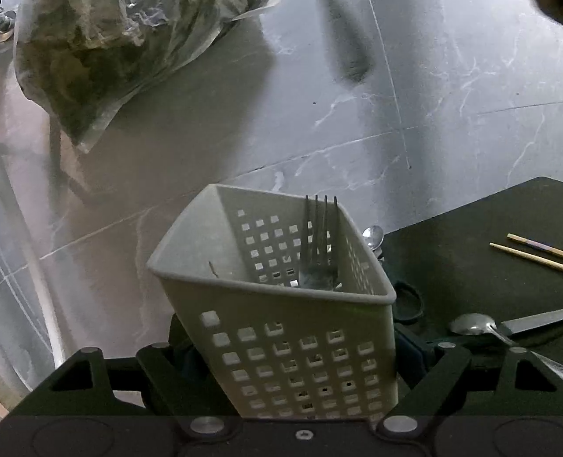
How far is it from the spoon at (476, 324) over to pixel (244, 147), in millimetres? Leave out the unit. 315
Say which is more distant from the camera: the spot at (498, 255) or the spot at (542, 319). spot at (498, 255)
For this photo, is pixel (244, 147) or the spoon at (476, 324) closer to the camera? spoon at (476, 324)
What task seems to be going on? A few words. Sorting utensils into a holder
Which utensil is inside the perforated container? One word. Fork
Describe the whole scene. A pale perforated container with a fork in it stands tilted in view, just beyond the black gripper at the bottom edge. On the dark surface to the right lie a spoon, other metal utensils and two thin sticks that look like chopsticks. Behind is a grey marbled tile wall, with a clear plastic bag of dark contents at the upper left.
